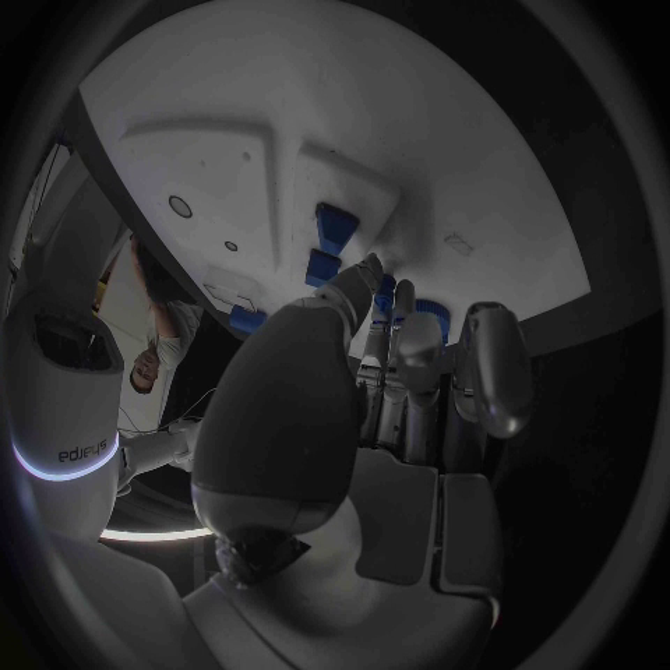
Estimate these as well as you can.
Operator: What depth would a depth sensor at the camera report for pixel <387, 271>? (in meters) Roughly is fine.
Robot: 0.14 m
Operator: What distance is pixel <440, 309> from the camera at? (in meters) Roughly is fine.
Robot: 0.15 m
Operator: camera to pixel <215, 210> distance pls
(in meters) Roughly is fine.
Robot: 0.11 m
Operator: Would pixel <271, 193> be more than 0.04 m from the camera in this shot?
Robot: Yes
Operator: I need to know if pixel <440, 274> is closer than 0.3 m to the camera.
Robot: Yes
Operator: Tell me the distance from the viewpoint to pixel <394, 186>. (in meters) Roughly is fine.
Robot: 0.08 m
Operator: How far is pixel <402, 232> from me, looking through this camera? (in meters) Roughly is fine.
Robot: 0.11 m
